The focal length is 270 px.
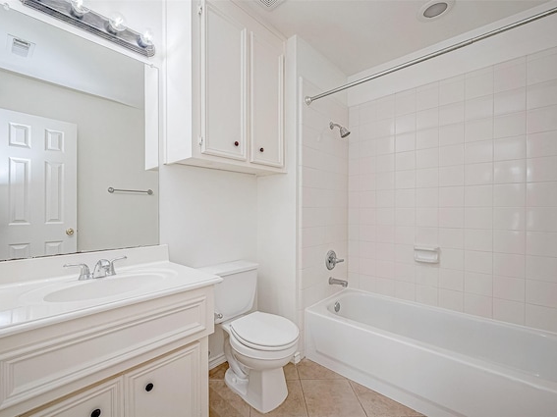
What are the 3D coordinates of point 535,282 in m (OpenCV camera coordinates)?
(1.62, 0.47, 1.79)

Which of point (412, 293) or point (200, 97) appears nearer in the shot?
point (200, 97)

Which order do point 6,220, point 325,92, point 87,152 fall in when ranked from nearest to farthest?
point 6,220
point 87,152
point 325,92

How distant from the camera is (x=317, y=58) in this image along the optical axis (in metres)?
2.21

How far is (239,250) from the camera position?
209 cm

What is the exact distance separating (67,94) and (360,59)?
7.06 ft

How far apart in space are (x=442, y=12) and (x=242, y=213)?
190 centimetres

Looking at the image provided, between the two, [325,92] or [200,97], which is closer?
[200,97]

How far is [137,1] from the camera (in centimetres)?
152

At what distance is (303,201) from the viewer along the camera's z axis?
2.01 metres

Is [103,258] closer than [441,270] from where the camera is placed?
Yes

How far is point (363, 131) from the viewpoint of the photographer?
98.4 inches

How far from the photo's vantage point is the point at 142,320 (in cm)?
99

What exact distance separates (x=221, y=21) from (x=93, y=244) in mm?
1439

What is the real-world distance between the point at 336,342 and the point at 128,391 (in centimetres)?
132

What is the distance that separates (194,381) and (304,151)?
5.13 ft

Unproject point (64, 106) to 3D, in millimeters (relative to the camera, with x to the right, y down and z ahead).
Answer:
(-1053, -501, 1263)

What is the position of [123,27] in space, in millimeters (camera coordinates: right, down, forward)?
(-868, -1007, 1453)

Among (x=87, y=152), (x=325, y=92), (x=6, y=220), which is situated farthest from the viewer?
(x=325, y=92)

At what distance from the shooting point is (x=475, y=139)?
6.51 feet

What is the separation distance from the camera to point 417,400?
1.56m

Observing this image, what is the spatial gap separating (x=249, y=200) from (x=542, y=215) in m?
1.93

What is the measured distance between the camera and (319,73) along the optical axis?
2.23m
